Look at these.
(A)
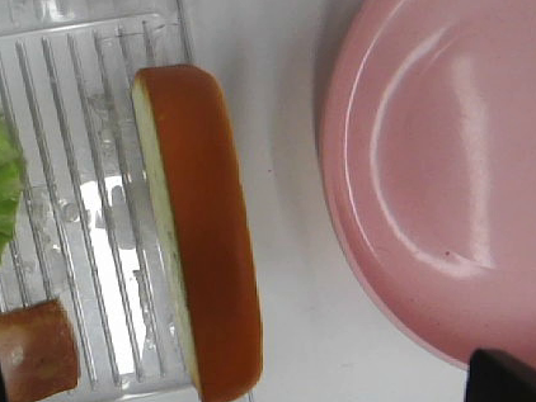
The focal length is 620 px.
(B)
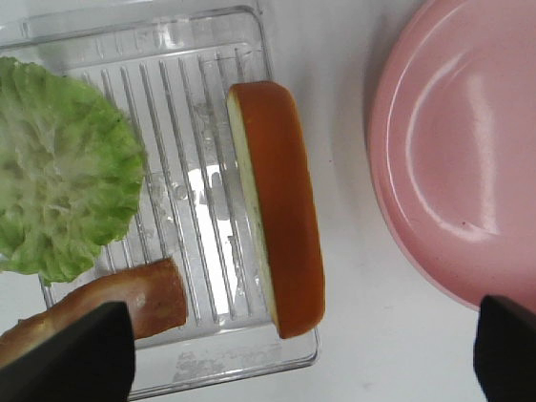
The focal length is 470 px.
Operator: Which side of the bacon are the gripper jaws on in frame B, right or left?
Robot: right
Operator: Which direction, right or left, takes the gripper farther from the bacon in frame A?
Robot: right
